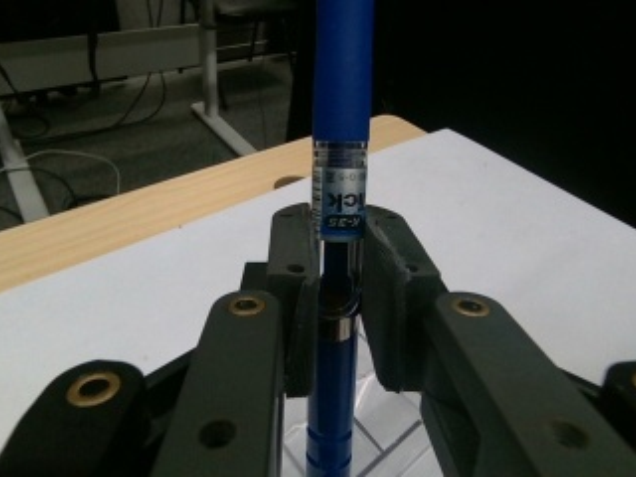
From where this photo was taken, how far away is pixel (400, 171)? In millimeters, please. 500 millimeters, roughly.
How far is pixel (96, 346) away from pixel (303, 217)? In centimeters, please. approx 24.7 centimeters
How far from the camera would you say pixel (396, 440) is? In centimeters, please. Around 26.7 centimeters.
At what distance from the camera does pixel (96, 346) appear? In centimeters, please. Maybe 28.9 centimeters.
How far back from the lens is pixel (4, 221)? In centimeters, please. Estimated at 127.4 centimeters.
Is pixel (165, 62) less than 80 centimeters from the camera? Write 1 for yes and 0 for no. 0
